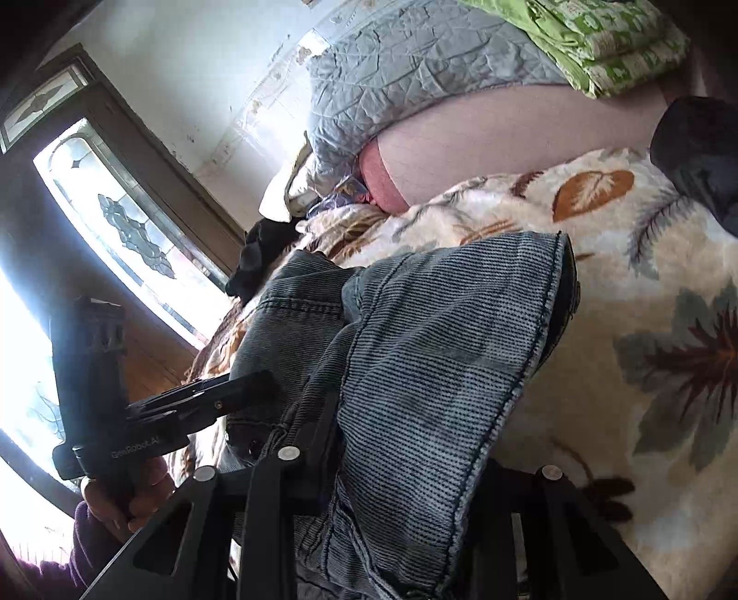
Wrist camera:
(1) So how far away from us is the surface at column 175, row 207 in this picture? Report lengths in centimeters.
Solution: 99.4
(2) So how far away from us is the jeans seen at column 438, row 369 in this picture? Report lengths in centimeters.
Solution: 7.8
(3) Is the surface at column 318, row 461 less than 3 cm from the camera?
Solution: no
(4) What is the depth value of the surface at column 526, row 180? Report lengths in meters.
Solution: 0.374
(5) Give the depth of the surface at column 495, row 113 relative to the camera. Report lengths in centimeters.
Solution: 36.8
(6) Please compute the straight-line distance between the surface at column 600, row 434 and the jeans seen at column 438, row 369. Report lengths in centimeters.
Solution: 14.7
